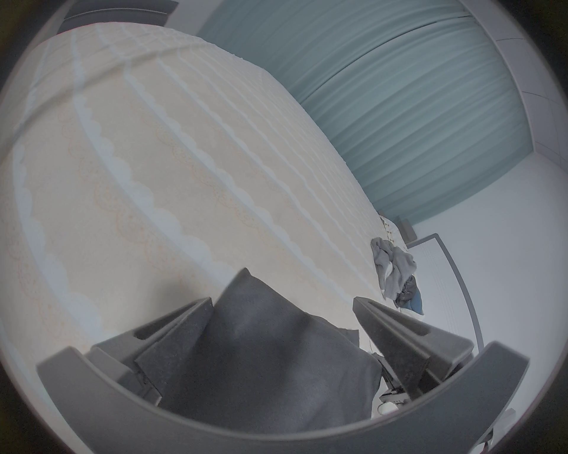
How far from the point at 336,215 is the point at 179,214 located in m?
0.309

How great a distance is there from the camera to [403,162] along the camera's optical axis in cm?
110.3

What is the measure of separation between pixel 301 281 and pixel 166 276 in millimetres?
130

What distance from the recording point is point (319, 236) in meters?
0.236

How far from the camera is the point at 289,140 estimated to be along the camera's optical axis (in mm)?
331

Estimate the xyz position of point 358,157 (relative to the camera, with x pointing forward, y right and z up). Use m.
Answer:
(1.230, 0.683, 0.630)

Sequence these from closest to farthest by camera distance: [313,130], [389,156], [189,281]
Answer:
[189,281]
[313,130]
[389,156]

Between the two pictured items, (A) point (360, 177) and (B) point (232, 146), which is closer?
(B) point (232, 146)

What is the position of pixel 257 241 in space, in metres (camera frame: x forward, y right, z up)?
(0.143, -0.024, -0.014)

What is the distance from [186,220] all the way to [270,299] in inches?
3.58

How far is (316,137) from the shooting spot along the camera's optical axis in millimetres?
619

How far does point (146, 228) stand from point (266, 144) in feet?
0.726

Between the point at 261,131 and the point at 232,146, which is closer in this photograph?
the point at 232,146

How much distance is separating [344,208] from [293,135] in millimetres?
245

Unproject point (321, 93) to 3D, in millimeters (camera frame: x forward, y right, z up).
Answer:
(1003, 319, 1115)

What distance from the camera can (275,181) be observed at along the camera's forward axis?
0.210 meters

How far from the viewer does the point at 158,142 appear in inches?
4.01

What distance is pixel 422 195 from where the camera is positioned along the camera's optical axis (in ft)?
3.961

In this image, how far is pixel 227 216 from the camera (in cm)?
13.0

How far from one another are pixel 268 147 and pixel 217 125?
0.311ft

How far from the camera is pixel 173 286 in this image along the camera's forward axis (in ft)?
0.256

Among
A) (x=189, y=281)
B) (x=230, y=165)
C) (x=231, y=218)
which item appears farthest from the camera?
(x=230, y=165)

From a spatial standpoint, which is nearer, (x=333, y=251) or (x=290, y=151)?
(x=333, y=251)
